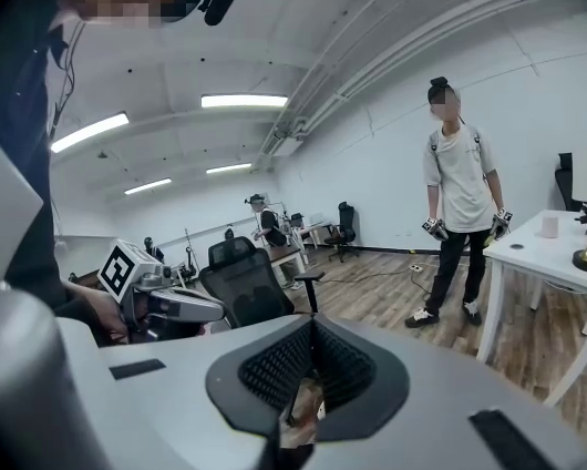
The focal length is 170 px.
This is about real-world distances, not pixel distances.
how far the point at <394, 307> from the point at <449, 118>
1.656 m
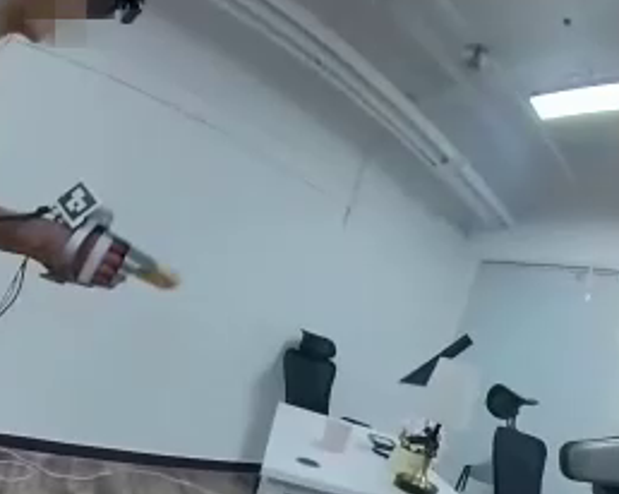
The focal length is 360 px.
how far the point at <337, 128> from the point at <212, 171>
1.073 m
